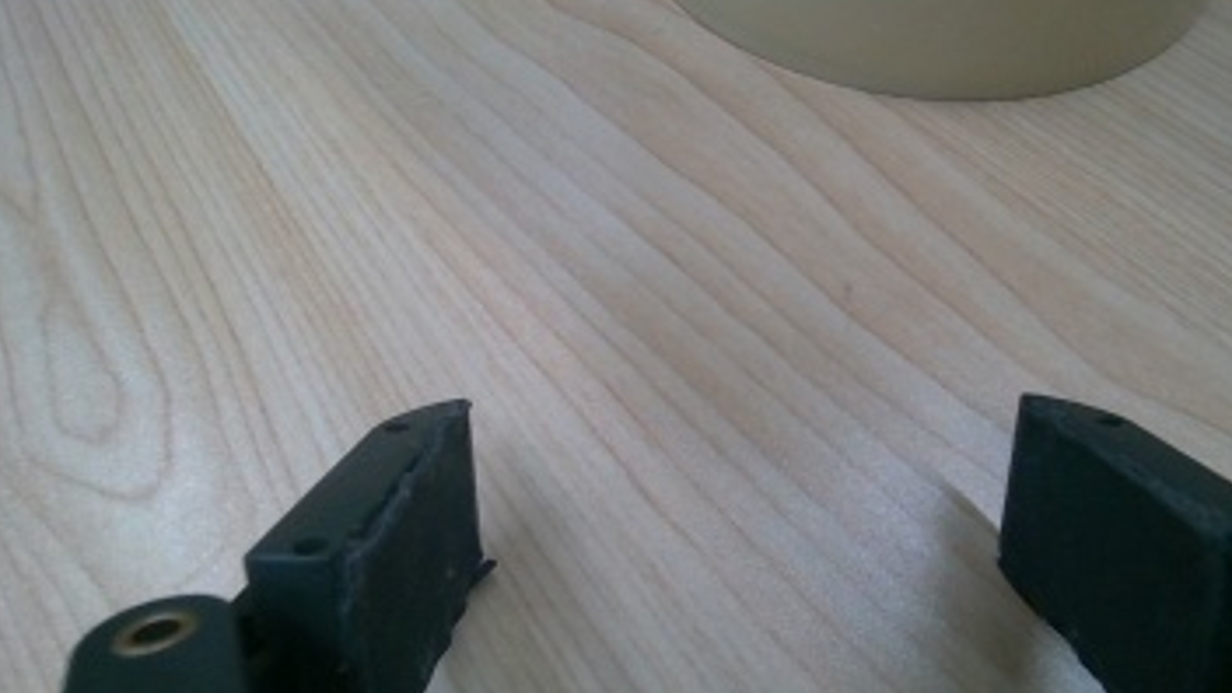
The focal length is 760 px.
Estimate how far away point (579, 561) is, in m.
0.104
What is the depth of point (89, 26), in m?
0.163
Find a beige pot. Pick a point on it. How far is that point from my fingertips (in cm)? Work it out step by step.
Where the fingertips would meet: pixel (734, 432), depth ≈ 11.2 cm
Beige pot: pixel (950, 33), depth ≈ 13.9 cm
Forward = object depth − fingertip depth = 13.9 − 11.2 = 2.7 cm
Right of the fingertips ≈ 4.2 cm
Down from the fingertips ≈ -7.1 cm
Total distance = √(forward² + right² + down²) = √(2.7² + 4.2² + (-7.1)²) = 8.7 cm
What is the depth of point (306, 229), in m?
0.134
